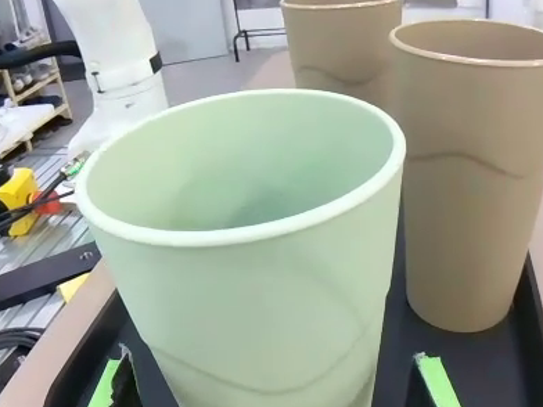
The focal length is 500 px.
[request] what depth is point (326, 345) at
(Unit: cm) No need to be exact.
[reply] approx. 12 cm
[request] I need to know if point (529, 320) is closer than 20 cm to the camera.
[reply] no
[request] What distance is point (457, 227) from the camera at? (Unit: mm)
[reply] approx. 228 mm
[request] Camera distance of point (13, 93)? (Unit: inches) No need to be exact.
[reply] approx. 110 in
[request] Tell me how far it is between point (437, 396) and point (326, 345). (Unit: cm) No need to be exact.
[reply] approx. 3 cm
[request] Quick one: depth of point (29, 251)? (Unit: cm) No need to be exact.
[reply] approx. 66 cm
